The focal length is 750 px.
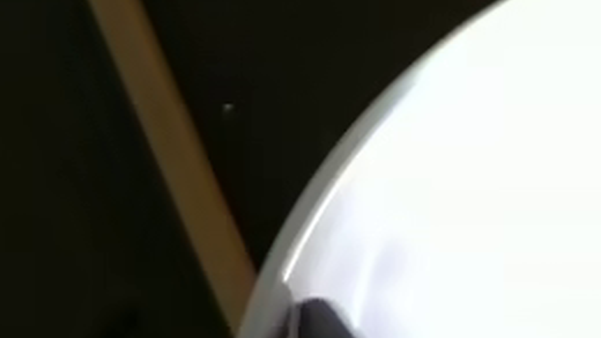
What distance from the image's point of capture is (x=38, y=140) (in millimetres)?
120

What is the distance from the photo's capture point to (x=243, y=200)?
0.12 m

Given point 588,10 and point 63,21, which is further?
point 63,21

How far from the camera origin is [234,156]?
0.12m

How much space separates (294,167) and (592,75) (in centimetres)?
4.5

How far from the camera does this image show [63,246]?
0.400 ft

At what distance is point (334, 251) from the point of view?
0.328 feet

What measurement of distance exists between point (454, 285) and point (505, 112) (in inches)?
0.99

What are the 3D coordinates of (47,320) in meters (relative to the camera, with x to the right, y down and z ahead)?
(-0.042, 0.025, 0.123)

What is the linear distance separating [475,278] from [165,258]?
0.05 meters

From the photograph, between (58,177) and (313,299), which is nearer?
(313,299)

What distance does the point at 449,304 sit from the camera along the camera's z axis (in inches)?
4.32

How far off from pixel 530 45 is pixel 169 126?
0.181 feet

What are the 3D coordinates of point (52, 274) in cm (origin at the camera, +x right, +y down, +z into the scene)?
(-4.1, 1.7, 12.2)

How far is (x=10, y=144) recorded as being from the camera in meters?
0.12

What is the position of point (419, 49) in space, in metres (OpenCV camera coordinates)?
(0.018, -0.019, 0.119)

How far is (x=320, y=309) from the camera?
0.09 meters

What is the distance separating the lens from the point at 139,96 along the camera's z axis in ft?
0.39

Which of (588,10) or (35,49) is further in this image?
(35,49)

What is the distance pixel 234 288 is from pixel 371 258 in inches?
1.13
